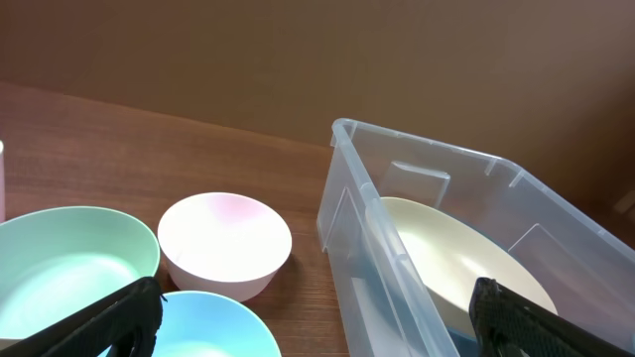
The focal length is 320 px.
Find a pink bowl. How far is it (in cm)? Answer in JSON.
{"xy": [223, 234], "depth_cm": 34.4}
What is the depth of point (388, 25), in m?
0.543
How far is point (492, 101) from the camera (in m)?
0.649
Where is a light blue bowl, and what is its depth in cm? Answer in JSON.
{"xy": [210, 327], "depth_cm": 23.9}
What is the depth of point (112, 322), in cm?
7.4
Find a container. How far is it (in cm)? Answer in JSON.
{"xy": [389, 163], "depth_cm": 41.9}
